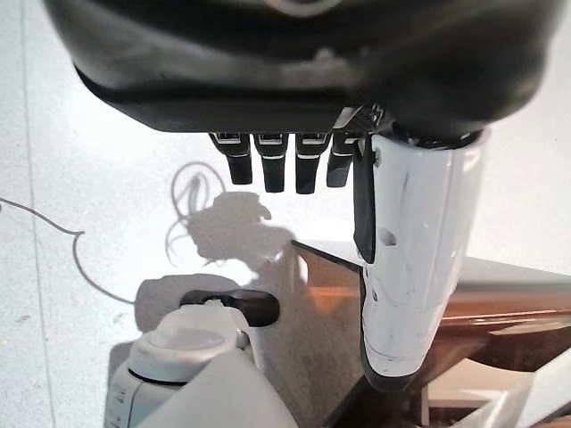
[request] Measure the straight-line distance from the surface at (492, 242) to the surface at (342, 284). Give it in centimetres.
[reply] Approximately 45 centimetres.
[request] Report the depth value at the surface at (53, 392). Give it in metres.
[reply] The depth is 0.44 metres.
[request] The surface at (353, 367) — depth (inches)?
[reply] Roughly 23 inches from the viewpoint.
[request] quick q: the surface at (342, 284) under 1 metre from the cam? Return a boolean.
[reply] true
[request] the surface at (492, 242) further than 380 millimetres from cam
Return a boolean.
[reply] true
